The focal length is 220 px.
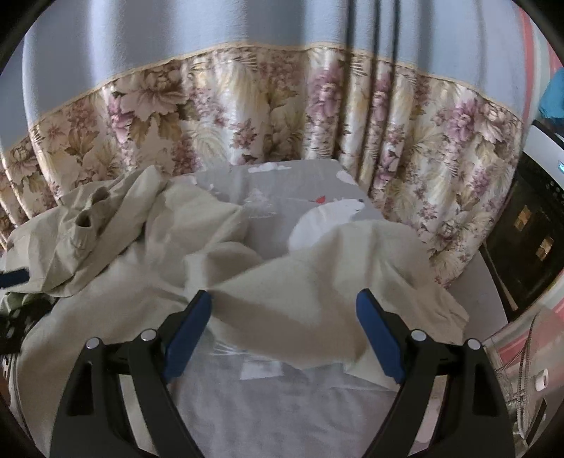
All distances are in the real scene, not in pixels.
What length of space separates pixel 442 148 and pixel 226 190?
20.79 inches

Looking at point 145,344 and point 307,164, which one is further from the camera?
point 307,164

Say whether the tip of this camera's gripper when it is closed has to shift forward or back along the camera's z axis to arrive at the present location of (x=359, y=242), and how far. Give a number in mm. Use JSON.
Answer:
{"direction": "forward", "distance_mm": 30}

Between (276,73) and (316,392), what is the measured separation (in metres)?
0.547

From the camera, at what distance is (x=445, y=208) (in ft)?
1.596

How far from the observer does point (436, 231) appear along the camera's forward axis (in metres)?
0.536

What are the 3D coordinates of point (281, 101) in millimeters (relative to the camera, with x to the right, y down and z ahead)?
(0, -308, 449)

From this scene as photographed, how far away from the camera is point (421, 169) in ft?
1.640

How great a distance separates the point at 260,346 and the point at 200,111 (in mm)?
451

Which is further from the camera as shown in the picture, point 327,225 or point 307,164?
point 307,164

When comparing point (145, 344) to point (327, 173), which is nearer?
point (145, 344)

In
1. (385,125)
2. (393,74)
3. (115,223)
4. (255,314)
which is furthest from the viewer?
(385,125)

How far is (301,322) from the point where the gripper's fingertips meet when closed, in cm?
2.7

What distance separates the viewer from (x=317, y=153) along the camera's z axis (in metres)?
0.436

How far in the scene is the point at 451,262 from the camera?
61.8 centimetres

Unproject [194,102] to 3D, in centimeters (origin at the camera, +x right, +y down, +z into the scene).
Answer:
(-18.7, -27.7, 37.9)

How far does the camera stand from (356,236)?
161mm

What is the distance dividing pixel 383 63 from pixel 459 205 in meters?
0.444

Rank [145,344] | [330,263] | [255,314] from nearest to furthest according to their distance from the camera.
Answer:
[145,344]
[255,314]
[330,263]

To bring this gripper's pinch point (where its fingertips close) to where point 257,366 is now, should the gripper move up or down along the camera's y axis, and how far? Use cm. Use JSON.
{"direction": "down", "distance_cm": 7.8}

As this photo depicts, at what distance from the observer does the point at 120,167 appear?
441 mm

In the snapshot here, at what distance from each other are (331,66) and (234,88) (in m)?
0.184

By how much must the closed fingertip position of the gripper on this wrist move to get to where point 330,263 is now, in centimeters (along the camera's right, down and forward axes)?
(3.4, -1.3, 2.6)

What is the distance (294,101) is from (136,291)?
19.45 inches

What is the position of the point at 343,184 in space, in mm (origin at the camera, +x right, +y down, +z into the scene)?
(108, -82, 362)

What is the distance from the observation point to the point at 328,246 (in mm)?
158

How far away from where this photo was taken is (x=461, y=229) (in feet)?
1.745
